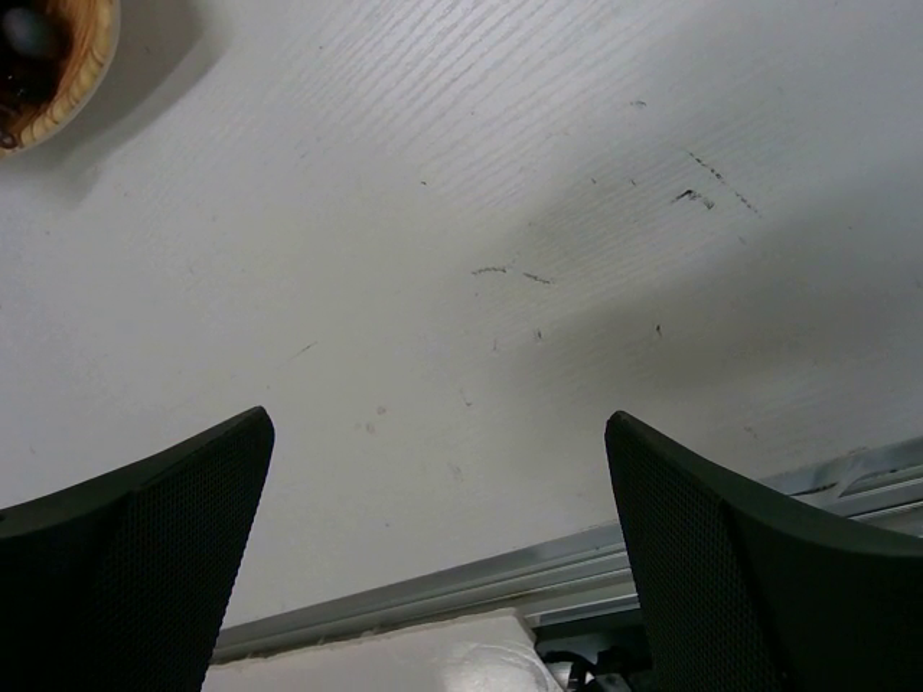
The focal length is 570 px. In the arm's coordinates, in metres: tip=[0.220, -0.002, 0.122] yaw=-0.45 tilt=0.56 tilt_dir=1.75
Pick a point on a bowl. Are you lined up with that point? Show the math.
Bowl: at (52, 69)
Where the gripper would land: (537, 290)
Error right in the picture ≈ -0.222 m
Error up in the picture ≈ 0.086 m
Picture right, in the arm's axes = (cos(yaw), sin(yaw)) = (cos(-0.45), sin(-0.45)) = (0.900, -0.435)
Picture up, in the arm's axes = (-sin(yaw), cos(yaw)) = (0.435, 0.900)
Move = error right × picture right + error up × picture up = -0.222 × (0.900, -0.435) + 0.086 × (0.435, 0.900) = (-0.162, 0.174) m
Goal = tip + move = (0.220, -0.002) + (-0.162, 0.174) = (0.058, 0.172) m
Distance to move = √((-0.162)² + 0.174²) = 0.238 m
Lined up (within 0.02 m)? 0.238 ≥ 0.02, so no
